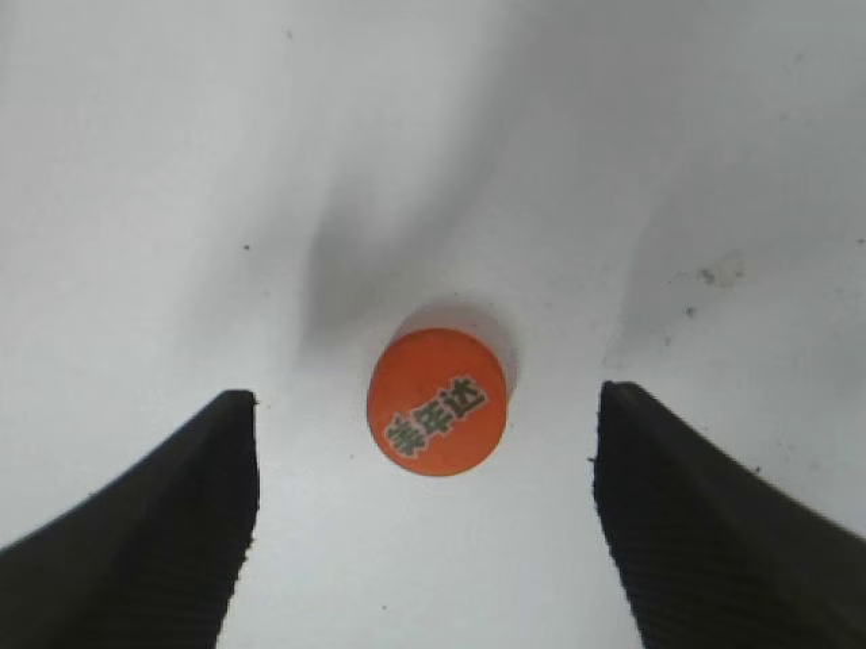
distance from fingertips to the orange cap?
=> ~0.8cm.
